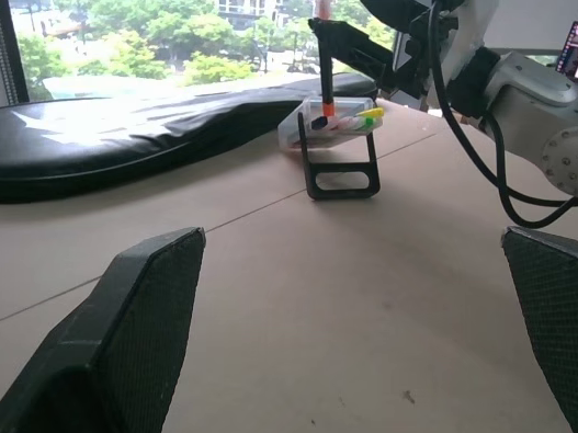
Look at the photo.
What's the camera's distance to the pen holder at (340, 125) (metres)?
0.415 m.

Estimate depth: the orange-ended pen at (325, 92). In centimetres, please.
37.8 cm.

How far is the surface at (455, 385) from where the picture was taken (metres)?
0.244 m.

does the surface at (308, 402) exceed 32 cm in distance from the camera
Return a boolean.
False

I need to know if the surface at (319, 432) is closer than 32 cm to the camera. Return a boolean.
True

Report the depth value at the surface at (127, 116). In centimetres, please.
48.5 cm.

